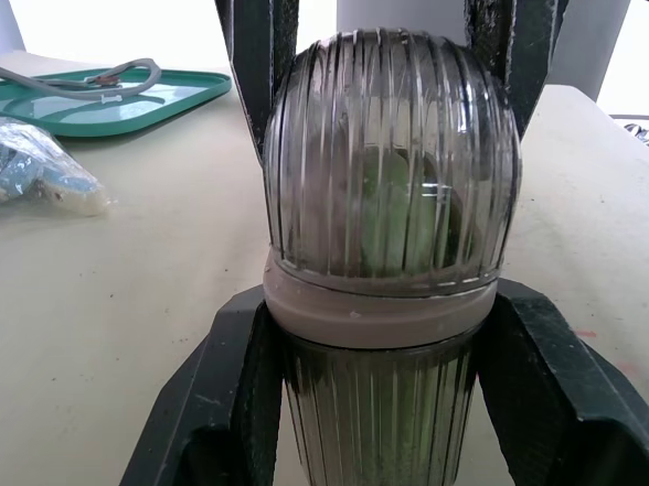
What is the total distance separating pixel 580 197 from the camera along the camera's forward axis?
0.28m

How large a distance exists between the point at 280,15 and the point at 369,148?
0.109 ft

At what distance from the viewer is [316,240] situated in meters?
0.06

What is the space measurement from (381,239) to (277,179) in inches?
0.74

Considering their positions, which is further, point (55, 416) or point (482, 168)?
point (55, 416)

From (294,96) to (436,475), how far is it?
0.08 meters

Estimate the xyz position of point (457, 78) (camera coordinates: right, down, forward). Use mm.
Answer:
(20, -24, 64)

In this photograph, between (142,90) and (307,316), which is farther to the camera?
(142,90)

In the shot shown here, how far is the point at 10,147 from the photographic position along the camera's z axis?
257 millimetres

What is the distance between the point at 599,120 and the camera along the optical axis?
42.1 centimetres

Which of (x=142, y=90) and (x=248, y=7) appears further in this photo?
(x=142, y=90)

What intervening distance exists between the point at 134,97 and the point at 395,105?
465mm

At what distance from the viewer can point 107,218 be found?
0.865 ft

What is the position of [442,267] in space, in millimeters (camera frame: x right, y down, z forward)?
(17, 4, 64)

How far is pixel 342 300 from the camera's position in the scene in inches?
2.58

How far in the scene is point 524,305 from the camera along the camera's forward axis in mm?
71

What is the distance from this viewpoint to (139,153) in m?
0.35

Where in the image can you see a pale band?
(381, 306)
